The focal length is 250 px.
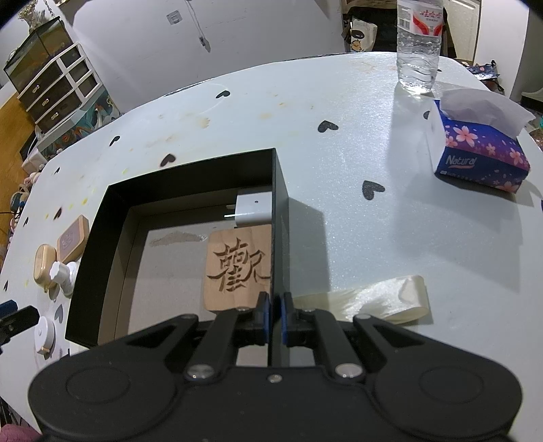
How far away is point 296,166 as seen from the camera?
28.0 centimetres

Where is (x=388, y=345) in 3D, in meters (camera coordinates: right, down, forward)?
(0.032, 0.032, 0.064)

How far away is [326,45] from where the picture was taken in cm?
83.6

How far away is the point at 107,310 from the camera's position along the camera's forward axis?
21.6 centimetres

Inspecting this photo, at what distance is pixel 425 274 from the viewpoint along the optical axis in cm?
19.3

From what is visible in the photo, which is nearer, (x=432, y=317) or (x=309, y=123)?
(x=432, y=317)

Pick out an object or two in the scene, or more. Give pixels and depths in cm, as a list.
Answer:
- carved wooden block [238,269]: 20.8 cm

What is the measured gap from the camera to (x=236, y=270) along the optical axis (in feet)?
0.684

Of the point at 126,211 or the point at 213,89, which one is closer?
the point at 126,211

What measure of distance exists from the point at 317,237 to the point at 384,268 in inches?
2.65

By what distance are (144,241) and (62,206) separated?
30.7 cm

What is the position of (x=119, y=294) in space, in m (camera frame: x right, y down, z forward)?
(-0.177, 0.066, 0.239)

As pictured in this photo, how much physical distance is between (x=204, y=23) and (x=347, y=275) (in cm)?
108.2

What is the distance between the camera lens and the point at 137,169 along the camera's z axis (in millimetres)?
351

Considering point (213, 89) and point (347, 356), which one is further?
point (213, 89)

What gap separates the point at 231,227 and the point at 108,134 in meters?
0.463

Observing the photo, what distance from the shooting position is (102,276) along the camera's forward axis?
0.718ft

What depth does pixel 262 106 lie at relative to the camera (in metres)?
0.355
